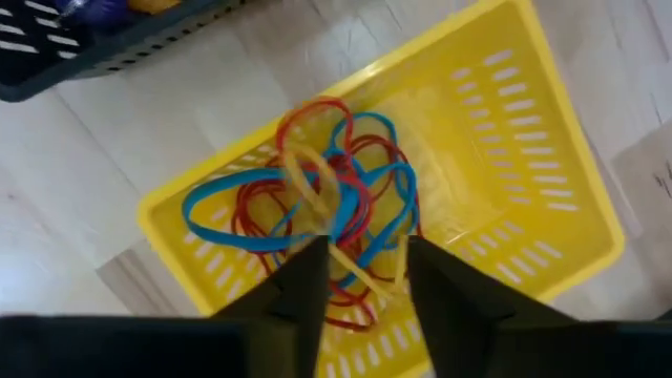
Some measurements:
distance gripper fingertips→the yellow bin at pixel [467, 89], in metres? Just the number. 0.097
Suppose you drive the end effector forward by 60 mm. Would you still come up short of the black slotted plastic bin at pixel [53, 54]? no
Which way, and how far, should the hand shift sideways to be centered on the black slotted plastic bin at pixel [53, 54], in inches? left by 4.8
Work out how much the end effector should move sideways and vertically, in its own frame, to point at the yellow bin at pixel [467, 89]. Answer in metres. right by 0.051, up by 0.044
